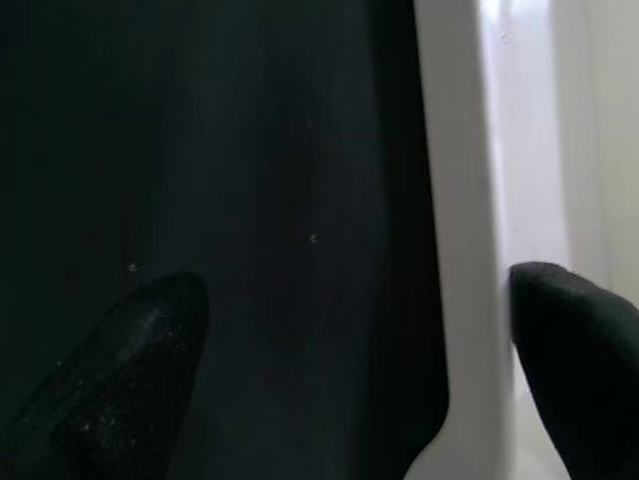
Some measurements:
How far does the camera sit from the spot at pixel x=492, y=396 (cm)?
9.9 centimetres
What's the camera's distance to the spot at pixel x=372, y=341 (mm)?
140 millimetres
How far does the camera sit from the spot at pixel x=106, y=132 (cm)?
12.9 centimetres
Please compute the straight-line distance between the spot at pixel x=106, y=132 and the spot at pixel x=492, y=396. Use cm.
12.2 centimetres
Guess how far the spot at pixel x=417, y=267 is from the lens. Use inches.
5.6 inches
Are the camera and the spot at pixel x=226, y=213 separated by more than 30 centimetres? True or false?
false
